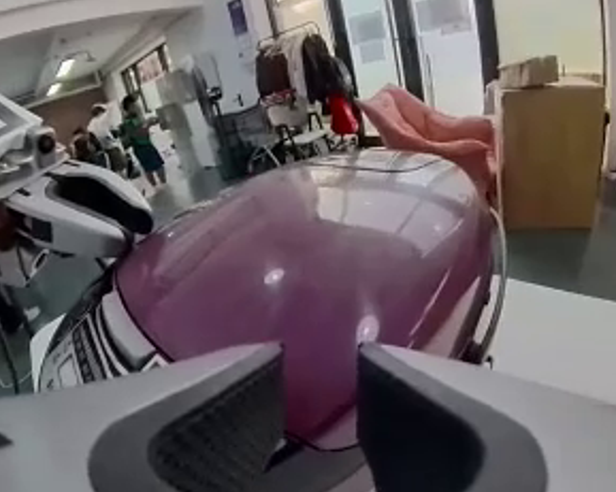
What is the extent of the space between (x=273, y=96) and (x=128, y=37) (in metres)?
3.733

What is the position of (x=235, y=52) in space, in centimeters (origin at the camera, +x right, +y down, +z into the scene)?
(-98.4, -250.9, 370.4)

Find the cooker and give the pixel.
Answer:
(299, 273)

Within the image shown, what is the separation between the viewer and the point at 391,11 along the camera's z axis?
98.76 inches

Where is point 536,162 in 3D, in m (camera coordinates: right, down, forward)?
(1.198, -0.401, 1.429)

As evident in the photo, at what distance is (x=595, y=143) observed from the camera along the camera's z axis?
1240 millimetres

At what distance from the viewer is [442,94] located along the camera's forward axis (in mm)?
2719

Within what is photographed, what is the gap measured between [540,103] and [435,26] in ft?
5.561

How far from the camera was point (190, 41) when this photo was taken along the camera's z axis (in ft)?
13.442

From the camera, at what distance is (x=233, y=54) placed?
147.81 inches

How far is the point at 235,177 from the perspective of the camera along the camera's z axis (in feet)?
13.256

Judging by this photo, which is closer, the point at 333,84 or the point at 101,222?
the point at 101,222

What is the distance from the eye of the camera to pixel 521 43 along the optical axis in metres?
2.017

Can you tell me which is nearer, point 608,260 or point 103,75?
point 608,260

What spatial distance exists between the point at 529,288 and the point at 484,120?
1.714 meters

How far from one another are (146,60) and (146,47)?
9.71 inches

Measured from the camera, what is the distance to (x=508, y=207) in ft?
5.365
